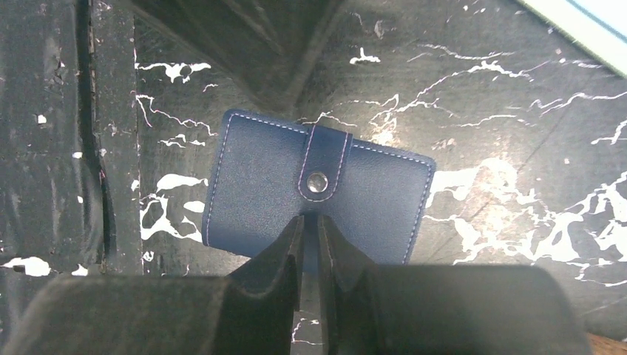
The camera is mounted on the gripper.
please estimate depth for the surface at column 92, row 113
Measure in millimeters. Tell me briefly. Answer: Depth: 191 mm.
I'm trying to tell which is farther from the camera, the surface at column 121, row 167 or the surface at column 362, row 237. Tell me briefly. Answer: That's the surface at column 121, row 167.
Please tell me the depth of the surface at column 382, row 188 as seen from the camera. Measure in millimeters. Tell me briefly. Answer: Its depth is about 151 mm.
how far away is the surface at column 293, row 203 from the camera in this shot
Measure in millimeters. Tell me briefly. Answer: About 154 mm.
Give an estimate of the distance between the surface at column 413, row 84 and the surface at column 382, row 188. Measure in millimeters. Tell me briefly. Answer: I'd say 66 mm.
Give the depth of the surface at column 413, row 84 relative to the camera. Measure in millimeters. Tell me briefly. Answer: About 176 mm.
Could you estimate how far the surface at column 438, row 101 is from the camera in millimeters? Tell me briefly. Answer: About 176 mm from the camera.
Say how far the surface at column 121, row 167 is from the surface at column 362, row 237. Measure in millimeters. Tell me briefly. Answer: Approximately 148 mm.
